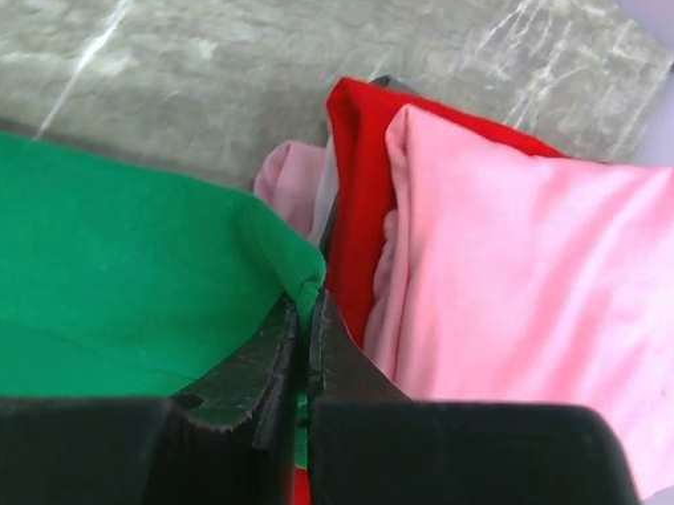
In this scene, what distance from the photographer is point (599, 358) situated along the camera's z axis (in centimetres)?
27.7

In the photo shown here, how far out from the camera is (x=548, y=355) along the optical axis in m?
0.26

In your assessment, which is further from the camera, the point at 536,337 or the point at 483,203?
the point at 536,337

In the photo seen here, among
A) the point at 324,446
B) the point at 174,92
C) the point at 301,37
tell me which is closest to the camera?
the point at 324,446

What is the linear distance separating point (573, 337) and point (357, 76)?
0.17 m

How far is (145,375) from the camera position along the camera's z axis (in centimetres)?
19.9

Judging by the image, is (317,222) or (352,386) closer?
(352,386)

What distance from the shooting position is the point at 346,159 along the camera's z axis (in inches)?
8.53

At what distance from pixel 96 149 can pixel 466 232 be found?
0.514ft

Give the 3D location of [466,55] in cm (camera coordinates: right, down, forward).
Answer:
(7.2, -11.0, 28.7)

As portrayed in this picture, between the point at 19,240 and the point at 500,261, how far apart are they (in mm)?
199

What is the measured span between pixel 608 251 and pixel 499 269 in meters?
0.09

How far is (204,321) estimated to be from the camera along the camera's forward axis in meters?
0.19

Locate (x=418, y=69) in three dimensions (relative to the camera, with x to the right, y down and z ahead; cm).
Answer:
(4.3, -9.7, 27.4)

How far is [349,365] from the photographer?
0.09m

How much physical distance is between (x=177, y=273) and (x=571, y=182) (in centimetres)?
21.8

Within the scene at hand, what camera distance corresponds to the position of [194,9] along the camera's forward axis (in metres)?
0.21

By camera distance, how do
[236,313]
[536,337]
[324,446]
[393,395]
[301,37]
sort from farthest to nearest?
[536,337], [301,37], [236,313], [393,395], [324,446]

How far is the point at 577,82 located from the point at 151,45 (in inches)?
10.55

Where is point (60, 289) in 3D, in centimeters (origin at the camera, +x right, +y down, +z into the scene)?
(-10.2, 1.4, 19.0)

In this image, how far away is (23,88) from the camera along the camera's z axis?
0.19 meters

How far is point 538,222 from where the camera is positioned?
273mm

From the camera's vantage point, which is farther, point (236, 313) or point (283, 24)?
point (283, 24)
